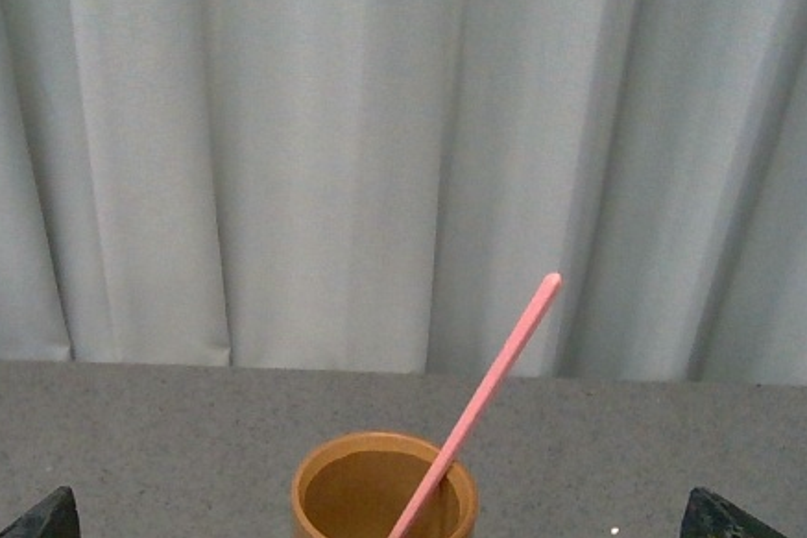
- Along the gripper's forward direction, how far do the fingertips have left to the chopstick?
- 18.9 centimetres.
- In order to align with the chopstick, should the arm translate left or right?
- Right.
